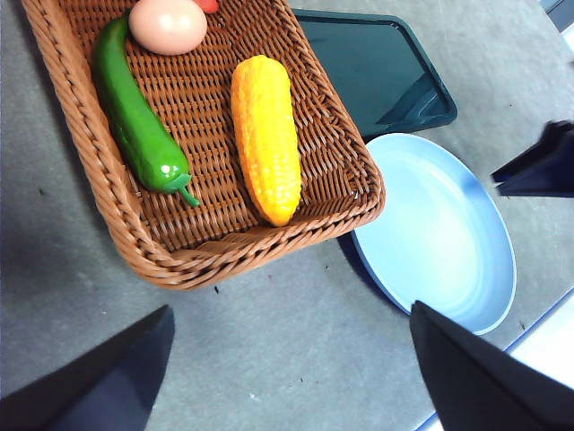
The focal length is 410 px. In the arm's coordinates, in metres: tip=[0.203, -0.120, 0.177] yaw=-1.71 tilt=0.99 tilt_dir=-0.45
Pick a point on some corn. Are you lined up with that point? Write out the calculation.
Corn: at (266, 135)
Where the gripper would land if lowered straight down: (185, 395)
Offset right in the image ~ 0.021 m
Offset up in the image ~ 0.161 m
Image right, in the arm's axes = (cos(yaw), sin(yaw)) = (cos(-1.71), sin(-1.71)) = (-0.139, -0.990)
Image up, in the arm's axes = (-sin(yaw), cos(yaw)) = (0.990, -0.139)
Move = offset right * image right + offset up * image up = 0.021 * (-0.139, -0.990) + 0.161 * (0.990, -0.139) = (0.156, -0.043) m
New position = tip + move = (0.203, -0.120) + (0.156, -0.043) = (0.359, -0.163) m
Distance to move = sqrt(0.156**2 + (-0.043)**2) = 0.162 m
Lined up (within 0.02 m)? 0.162 >= 0.02, so no
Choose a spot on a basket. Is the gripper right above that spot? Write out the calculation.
Basket: at (108, 171)
Where the gripper would land if lowered straight down: (185, 395)
Offset right in the image ~ -0.069 m
Offset up in the image ~ 0.095 m
Image right, in the arm's axes = (cos(yaw), sin(yaw)) = (cos(-1.71), sin(-1.71)) = (-0.139, -0.990)
Image up, in the arm's axes = (-sin(yaw), cos(yaw)) = (0.990, -0.139)
Move = offset right * image right + offset up * image up = -0.069 * (-0.139, -0.990) + 0.095 * (0.990, -0.139) = (0.104, 0.055) m
New position = tip + move = (0.203, -0.120) + (0.104, 0.055) = (0.307, -0.065) m
Distance to move = sqrt(0.104**2 + 0.055**2) = 0.118 m
Lined up (within 0.02 m)? 0.118 >= 0.02, so no
